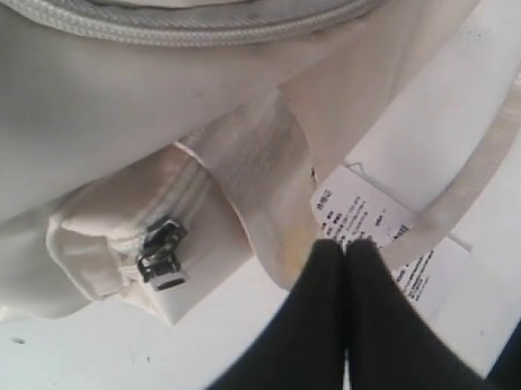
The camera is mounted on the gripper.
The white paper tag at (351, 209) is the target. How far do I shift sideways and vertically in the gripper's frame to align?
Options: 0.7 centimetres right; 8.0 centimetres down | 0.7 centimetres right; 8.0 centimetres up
0.7 centimetres right; 8.0 centimetres down
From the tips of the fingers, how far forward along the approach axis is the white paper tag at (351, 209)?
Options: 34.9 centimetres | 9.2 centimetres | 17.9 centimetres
17.9 centimetres
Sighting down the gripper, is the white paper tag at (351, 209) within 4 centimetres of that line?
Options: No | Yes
No
